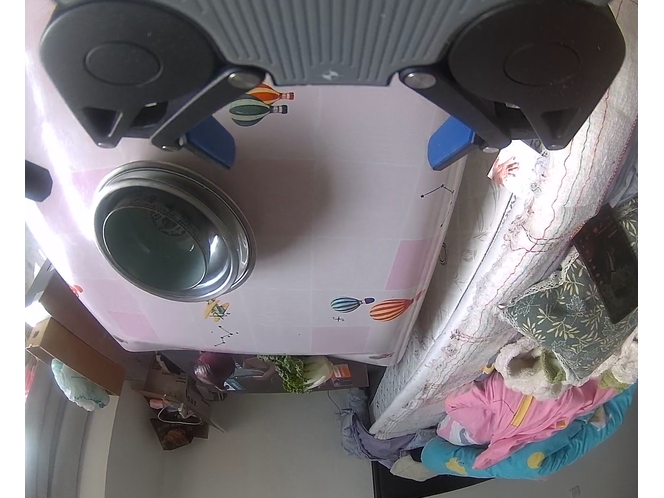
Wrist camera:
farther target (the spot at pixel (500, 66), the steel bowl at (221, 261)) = steel bowl at (221, 261)
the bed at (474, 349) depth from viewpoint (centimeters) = 48.5
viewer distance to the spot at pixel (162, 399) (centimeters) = 130.3
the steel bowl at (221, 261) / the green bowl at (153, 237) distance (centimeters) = 9.1
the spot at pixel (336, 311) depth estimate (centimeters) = 45.8
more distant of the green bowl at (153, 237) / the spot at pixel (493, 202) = spot at pixel (493, 202)
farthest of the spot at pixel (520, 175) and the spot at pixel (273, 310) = spot at pixel (273, 310)
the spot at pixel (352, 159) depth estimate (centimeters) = 27.5
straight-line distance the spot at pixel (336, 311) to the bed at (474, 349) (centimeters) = 27.1
